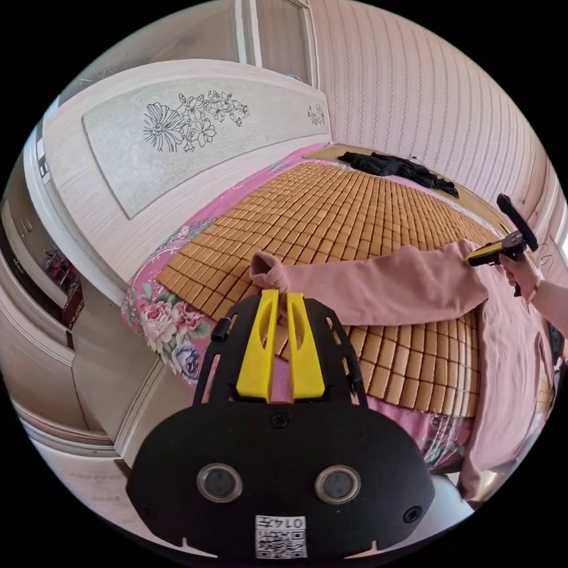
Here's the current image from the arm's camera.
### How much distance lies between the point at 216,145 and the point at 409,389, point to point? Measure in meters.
Measured in 3D, the distance from the point at 216,145 to the point at 409,389 is 0.756 meters.

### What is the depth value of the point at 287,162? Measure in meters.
The point at 287,162 sits 0.722 meters from the camera.

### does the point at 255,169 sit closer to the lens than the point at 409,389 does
no

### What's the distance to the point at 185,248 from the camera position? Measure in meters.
The photo places the point at 185,248 at a depth of 0.358 meters.

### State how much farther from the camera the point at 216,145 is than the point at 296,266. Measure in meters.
The distance from the camera to the point at 216,145 minus the distance to the point at 296,266 comes out to 0.100 meters.

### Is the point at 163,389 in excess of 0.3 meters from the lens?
yes

